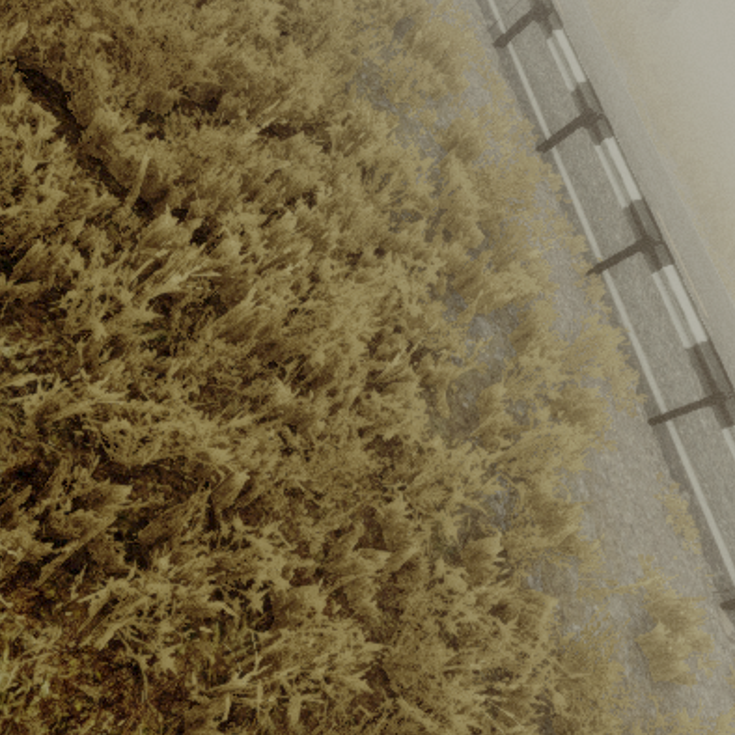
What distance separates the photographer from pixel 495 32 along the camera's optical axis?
8.75 m

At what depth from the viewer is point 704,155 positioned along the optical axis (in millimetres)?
19942

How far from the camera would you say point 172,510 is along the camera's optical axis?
8.76 ft

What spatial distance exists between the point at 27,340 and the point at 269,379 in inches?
48.4

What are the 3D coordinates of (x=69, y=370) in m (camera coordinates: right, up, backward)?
(-1.30, 0.00, -2.85)

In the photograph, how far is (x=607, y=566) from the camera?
4.88 meters

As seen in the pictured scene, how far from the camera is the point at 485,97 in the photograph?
7.52m

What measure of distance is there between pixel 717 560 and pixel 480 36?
7.66 meters

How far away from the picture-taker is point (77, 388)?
2606 mm

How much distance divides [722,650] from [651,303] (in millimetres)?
4433

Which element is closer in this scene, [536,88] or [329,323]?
[329,323]

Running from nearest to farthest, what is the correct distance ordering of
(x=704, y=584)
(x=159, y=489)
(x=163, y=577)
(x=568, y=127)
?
(x=163, y=577) → (x=159, y=489) → (x=704, y=584) → (x=568, y=127)

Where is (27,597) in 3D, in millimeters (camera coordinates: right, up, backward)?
(-1255, -854, -2464)

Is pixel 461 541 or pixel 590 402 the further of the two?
pixel 590 402

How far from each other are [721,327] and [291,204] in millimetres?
9087

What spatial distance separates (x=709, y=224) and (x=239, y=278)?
54.5ft

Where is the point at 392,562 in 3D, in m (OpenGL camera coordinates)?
(0.17, -1.13, -3.56)

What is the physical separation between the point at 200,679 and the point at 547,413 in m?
2.56

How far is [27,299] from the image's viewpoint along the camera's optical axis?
2840 mm

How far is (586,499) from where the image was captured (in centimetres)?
510

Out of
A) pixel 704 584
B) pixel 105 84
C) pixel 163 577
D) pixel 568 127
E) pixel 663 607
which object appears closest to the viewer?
pixel 163 577

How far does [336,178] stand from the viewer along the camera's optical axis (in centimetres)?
442

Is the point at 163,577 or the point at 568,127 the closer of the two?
the point at 163,577
